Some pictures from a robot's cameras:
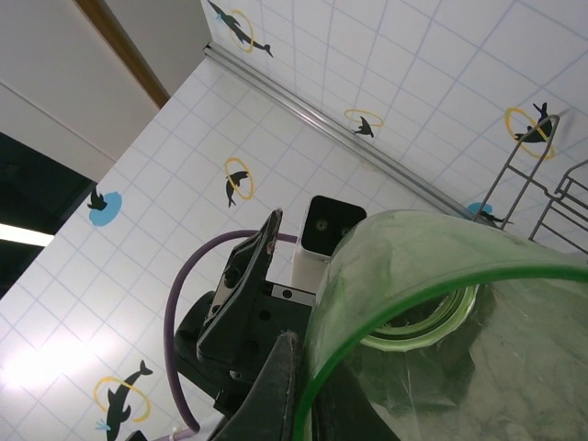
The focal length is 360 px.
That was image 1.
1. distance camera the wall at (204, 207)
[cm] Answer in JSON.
{"value_cm": 87.2}
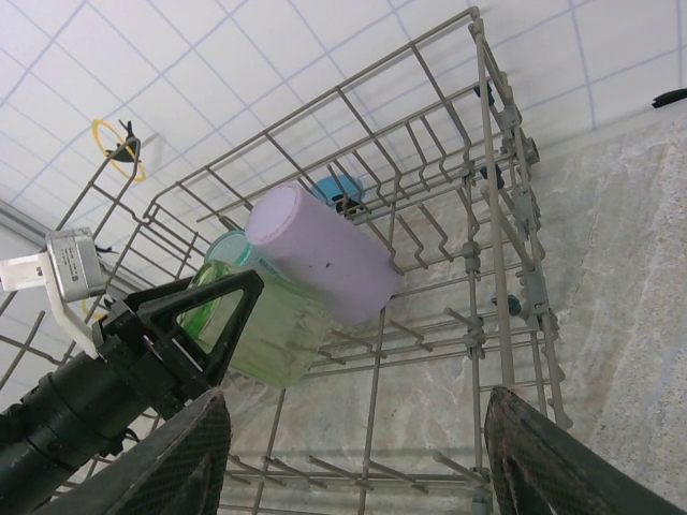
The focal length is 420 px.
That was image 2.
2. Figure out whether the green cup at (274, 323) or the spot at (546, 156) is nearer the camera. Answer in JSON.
{"value": "green cup at (274, 323)"}
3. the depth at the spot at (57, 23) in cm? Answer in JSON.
{"value_cm": 45.4}
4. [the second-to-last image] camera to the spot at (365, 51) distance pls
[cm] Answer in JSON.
{"value_cm": 60.2}
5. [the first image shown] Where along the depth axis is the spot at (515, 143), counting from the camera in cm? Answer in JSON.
{"value_cm": 56.2}
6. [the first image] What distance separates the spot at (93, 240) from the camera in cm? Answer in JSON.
{"value_cm": 86.0}
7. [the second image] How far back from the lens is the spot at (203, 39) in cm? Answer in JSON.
{"value_cm": 44.1}
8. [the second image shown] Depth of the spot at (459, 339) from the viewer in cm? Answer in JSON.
{"value_cm": 33.6}
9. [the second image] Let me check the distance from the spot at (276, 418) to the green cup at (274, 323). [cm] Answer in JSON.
{"value_cm": 13.8}
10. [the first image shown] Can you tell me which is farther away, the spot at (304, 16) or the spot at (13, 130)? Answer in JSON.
{"value": "spot at (13, 130)"}
